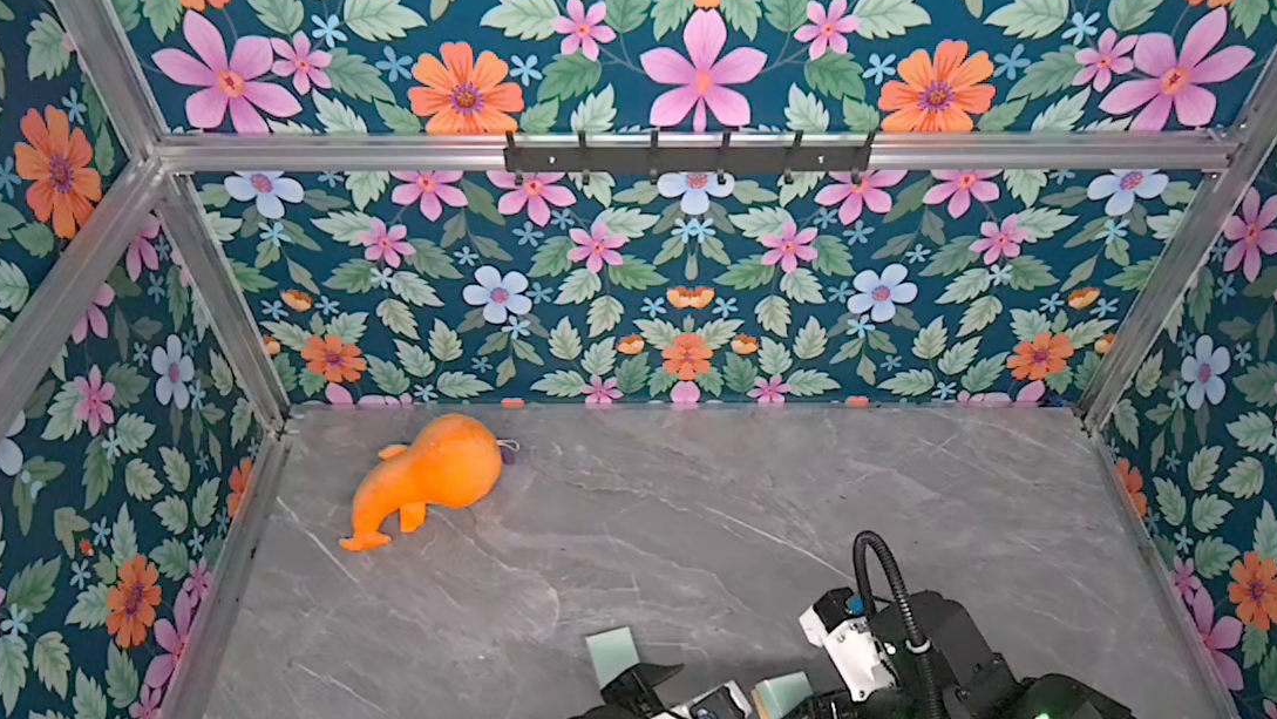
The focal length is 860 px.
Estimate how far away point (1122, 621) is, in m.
1.019
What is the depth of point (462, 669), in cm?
97.6
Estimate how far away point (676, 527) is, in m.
1.107
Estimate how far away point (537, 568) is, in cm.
106.2
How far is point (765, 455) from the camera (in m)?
1.188
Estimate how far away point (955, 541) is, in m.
1.089
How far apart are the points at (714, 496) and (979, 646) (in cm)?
55.5
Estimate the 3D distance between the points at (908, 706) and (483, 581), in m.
0.560
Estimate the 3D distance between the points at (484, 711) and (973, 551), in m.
0.628
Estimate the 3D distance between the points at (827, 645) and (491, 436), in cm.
55.8
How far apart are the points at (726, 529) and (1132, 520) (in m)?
0.565
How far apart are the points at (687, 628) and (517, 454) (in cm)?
33.3
